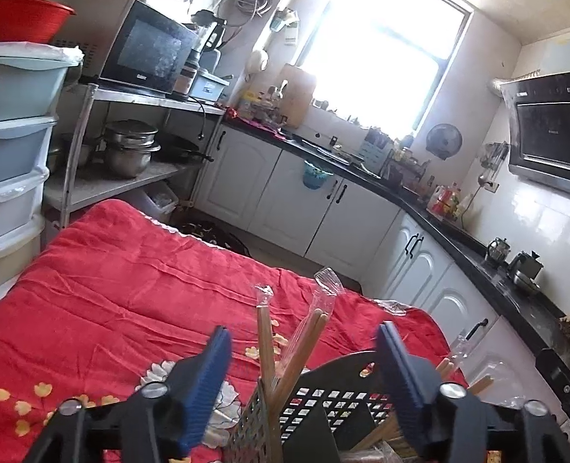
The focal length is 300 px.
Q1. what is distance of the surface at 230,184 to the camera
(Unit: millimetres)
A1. About 1894 millimetres.

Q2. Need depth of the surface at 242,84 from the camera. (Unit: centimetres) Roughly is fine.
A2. 205 centimetres, roughly.

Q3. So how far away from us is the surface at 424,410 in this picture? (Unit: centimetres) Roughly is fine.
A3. 6 centimetres or so.

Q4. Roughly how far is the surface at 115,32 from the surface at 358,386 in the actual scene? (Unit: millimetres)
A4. I get 964 millimetres.

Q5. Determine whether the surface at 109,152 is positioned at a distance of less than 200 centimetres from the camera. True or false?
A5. True

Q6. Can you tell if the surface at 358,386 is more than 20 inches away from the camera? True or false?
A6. False

